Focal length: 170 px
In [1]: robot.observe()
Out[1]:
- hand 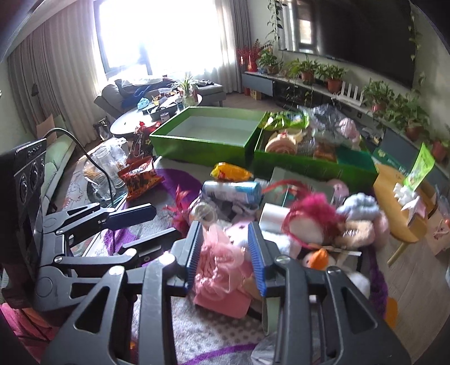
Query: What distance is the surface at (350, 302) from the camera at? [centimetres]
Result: 4.2 cm, roughly.
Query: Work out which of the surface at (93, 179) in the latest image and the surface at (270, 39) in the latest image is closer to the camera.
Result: The surface at (93, 179) in the latest image is closer to the camera.
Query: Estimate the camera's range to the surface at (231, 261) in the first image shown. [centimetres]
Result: About 18.1 cm.
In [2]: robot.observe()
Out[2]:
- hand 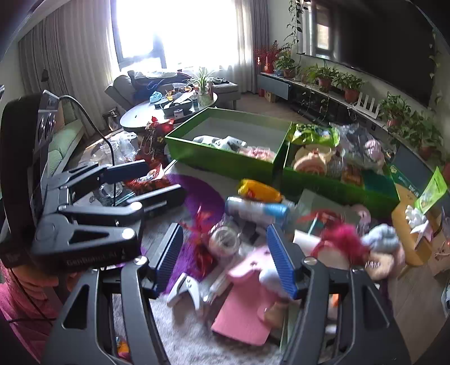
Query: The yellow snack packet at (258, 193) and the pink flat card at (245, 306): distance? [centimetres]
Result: Estimated: 17.6 cm.
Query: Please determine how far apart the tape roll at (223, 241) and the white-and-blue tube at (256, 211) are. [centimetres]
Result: Best guess: 7.2 cm.
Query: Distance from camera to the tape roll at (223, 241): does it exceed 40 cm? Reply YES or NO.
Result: NO
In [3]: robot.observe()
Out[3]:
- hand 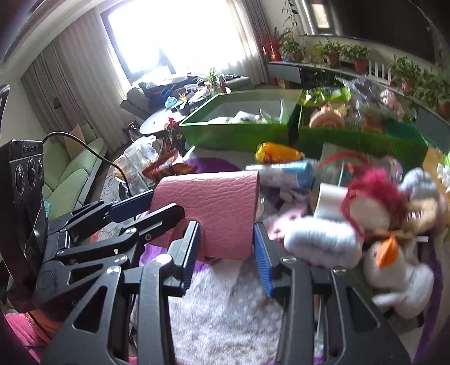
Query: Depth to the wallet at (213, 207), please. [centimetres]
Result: Close to 13.1 cm.
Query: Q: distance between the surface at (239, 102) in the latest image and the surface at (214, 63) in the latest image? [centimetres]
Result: Roughly 225.4 cm.
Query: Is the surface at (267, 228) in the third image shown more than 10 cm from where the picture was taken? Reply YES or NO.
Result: YES
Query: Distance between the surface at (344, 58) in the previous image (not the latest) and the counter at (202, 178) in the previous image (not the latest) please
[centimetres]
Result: Approximately 180.2 cm.
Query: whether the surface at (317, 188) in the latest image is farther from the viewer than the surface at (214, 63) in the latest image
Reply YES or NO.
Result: NO
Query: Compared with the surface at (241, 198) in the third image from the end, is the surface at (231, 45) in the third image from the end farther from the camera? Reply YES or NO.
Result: YES
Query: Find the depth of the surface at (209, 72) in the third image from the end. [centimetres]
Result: I'd estimate 224.4 cm.
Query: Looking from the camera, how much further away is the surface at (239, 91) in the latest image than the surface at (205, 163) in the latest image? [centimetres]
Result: Around 9.7 cm deeper.
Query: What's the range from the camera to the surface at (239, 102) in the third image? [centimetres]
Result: Approximately 49.0 cm.
